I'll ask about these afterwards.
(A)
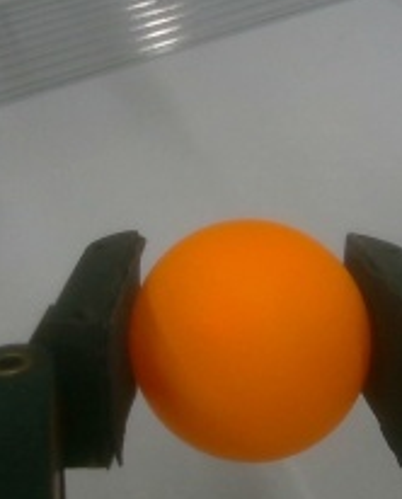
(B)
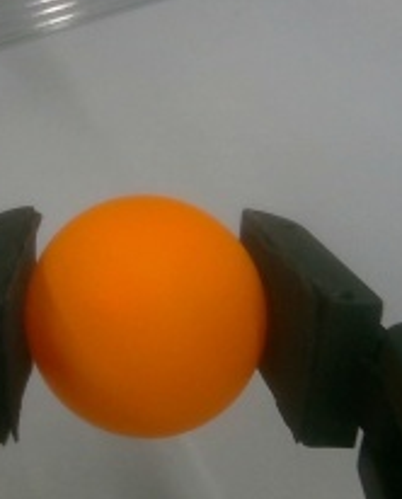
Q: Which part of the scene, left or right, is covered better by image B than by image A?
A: Right.
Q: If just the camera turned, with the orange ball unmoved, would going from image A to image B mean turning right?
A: Yes.
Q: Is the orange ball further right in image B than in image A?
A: No.
